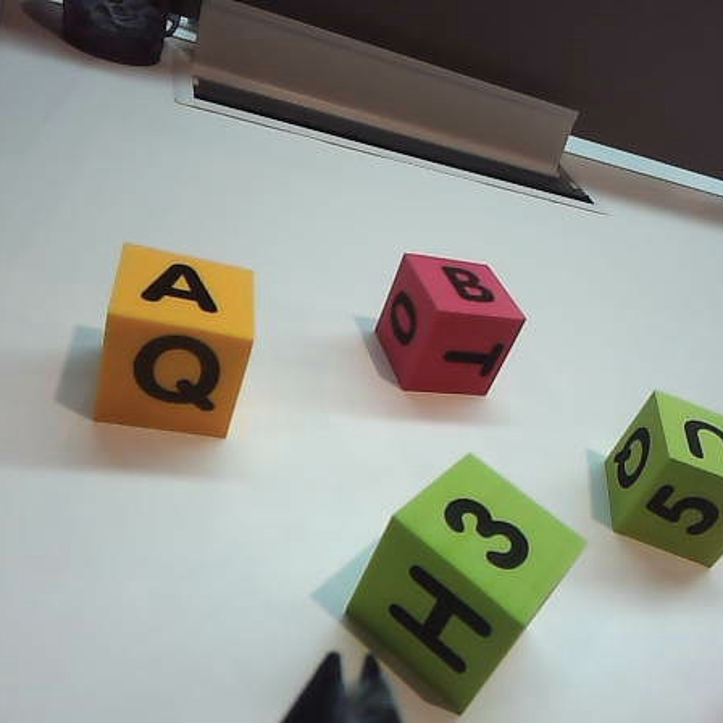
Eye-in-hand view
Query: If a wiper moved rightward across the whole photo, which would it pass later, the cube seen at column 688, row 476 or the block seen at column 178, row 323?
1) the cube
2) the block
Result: 1
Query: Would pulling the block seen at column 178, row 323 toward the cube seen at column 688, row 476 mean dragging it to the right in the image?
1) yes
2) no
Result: 1
